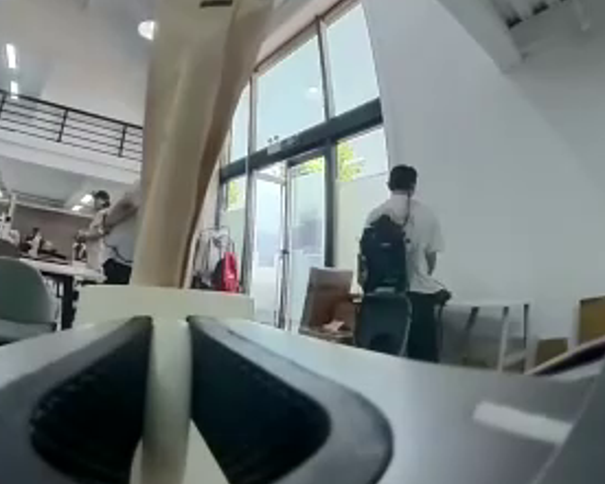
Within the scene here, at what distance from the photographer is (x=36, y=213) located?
4979mm

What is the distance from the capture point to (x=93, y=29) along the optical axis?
16.130 feet

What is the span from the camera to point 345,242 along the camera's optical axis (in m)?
3.900

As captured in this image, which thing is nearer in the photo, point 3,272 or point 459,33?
point 3,272

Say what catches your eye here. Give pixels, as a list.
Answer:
- thin cream wall (167,401)
- tube (196,141)

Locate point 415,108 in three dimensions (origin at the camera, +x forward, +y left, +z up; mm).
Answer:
(2973, -1079, 1144)

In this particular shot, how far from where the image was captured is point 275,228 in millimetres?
4959

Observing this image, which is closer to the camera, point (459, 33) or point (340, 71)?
point (459, 33)

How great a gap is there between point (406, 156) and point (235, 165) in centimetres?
337.6

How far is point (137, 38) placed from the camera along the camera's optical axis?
221.51 inches

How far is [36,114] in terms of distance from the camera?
4453 millimetres

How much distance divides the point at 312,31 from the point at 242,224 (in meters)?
3.198

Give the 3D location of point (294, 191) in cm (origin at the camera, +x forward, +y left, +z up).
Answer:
(456.2, 8.7, 67.2)

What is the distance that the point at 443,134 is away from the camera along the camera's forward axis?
279.6 cm

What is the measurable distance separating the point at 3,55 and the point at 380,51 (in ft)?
23.892

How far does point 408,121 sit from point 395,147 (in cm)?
26.5

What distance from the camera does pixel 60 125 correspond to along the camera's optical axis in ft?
15.534

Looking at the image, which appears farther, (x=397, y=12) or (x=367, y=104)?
(x=367, y=104)
